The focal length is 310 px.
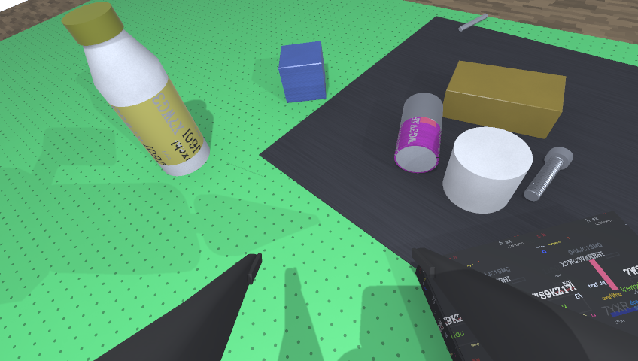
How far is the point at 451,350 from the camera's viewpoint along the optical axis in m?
0.168

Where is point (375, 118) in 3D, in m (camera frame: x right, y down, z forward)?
(0.053, -0.059, 0.296)

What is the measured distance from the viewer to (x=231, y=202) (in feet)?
0.842

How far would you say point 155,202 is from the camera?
0.876 ft

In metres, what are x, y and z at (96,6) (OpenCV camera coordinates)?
(-0.141, -0.110, 0.197)

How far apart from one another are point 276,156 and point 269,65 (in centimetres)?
15.3

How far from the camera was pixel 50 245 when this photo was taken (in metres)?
0.253

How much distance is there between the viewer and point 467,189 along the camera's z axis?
20.9cm

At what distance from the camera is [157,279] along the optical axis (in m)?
0.223

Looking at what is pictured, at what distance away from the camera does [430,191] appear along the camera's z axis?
23.8 centimetres

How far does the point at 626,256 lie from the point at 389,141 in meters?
0.169

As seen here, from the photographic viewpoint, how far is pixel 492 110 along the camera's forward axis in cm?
25.7

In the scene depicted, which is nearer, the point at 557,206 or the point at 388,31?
the point at 557,206

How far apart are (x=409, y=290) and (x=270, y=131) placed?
190mm

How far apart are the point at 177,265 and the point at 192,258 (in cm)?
1.1

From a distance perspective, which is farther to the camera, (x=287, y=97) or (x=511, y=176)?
(x=287, y=97)
